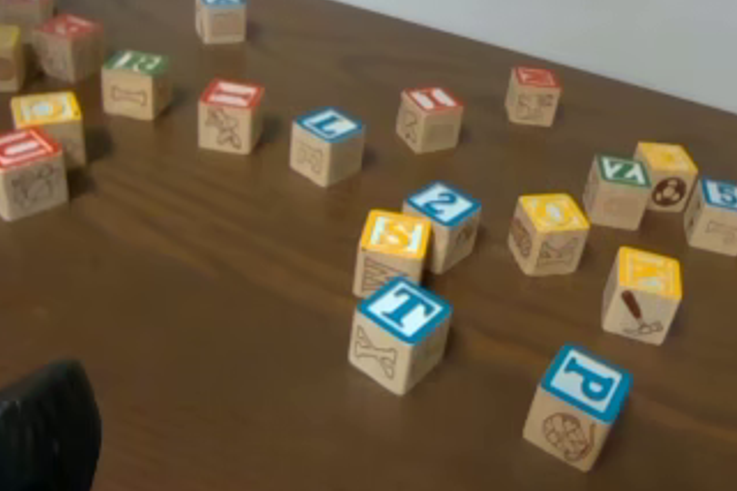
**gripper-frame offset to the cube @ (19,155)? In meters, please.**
left: 0.209 m, then down: 0.075 m, then forward: 0.240 m

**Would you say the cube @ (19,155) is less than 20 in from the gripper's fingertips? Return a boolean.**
true

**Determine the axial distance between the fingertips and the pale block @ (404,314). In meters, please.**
roughly 0.175 m

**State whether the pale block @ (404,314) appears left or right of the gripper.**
left

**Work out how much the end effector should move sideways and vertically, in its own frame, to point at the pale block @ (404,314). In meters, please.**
left: 0.026 m, then down: 0.115 m

